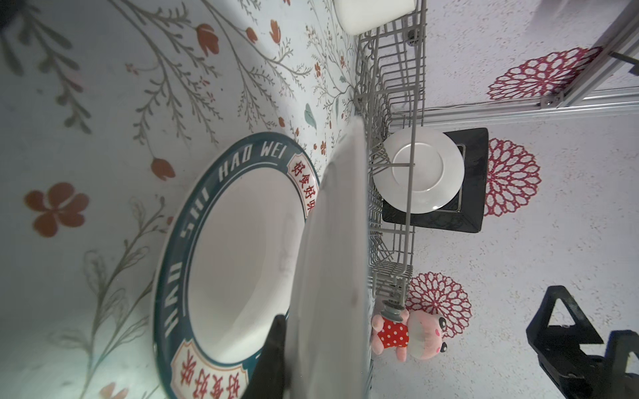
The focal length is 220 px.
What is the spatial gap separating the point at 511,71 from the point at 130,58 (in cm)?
68.8

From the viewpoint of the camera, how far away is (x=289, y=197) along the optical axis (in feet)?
0.62

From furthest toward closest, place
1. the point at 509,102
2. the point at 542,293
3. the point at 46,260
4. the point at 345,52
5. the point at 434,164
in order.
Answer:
the point at 509,102 > the point at 542,293 > the point at 434,164 > the point at 345,52 > the point at 46,260

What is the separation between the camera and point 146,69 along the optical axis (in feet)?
0.31

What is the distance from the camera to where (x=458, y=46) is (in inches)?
17.42

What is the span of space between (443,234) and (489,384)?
36.4cm

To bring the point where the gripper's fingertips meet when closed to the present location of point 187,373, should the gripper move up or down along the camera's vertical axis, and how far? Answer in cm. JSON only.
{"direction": "down", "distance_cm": 3.6}

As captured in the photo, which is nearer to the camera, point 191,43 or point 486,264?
point 191,43

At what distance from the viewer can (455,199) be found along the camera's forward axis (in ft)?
1.53

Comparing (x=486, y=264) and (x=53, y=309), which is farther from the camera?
(x=486, y=264)

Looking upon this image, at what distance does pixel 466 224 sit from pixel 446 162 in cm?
12.5

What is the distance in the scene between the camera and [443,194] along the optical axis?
1.469 feet

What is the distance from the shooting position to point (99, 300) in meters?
0.08

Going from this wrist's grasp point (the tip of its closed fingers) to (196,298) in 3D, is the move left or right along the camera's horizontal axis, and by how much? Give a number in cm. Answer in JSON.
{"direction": "left", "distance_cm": 5.8}

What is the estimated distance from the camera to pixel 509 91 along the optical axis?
0.55 m

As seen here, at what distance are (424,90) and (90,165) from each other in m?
0.66

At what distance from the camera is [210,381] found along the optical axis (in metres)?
0.13

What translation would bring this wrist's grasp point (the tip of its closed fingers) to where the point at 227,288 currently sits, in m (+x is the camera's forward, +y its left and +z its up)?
(0.042, 0.047, -0.002)

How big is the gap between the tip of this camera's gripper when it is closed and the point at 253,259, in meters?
0.07

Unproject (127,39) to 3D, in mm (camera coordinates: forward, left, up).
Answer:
(88, 69, 59)

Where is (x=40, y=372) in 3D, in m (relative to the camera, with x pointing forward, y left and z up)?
(0.072, 0.086, -0.054)

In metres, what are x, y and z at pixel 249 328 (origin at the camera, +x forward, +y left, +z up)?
(0.154, 0.038, -0.085)

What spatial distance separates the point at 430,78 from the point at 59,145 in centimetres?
65.8

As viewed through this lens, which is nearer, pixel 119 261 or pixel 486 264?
pixel 119 261

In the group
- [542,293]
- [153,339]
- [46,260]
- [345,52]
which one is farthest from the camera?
[542,293]

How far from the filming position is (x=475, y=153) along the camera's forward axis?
461mm

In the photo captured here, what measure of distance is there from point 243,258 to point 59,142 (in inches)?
3.98
